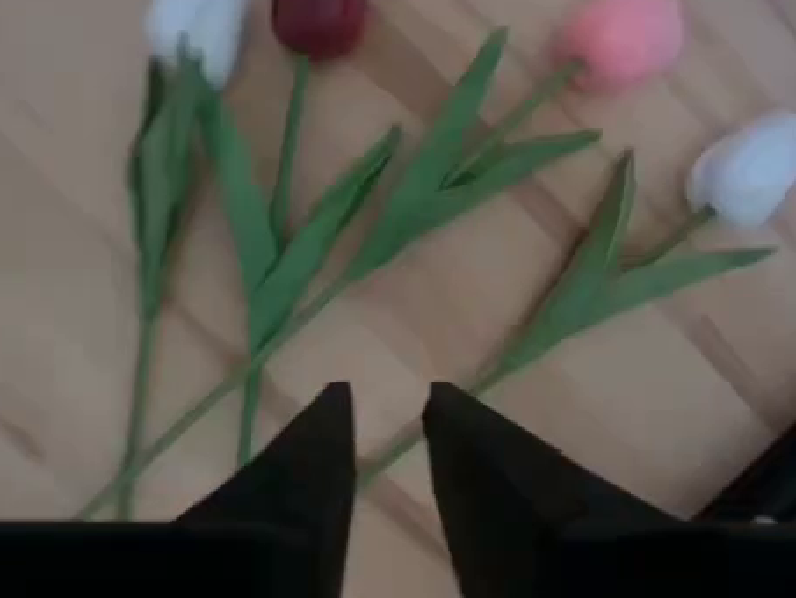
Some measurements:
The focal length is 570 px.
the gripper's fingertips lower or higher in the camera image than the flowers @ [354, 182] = lower
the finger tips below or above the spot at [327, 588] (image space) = above
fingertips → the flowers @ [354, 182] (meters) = 0.13
